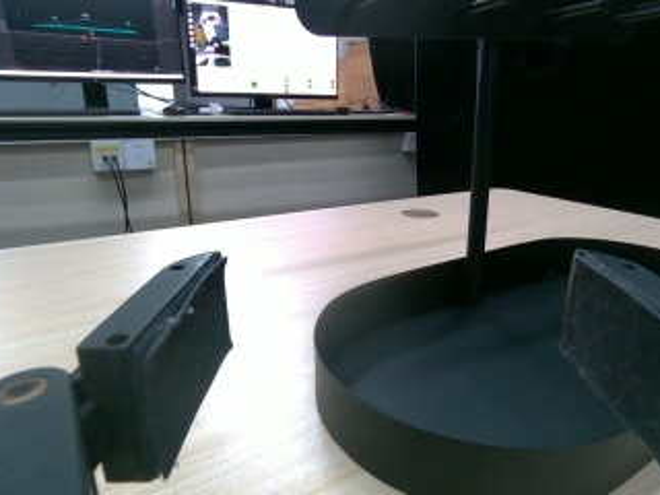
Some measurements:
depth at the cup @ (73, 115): not in this picture
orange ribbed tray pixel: not in this picture
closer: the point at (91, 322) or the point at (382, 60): the point at (91, 322)
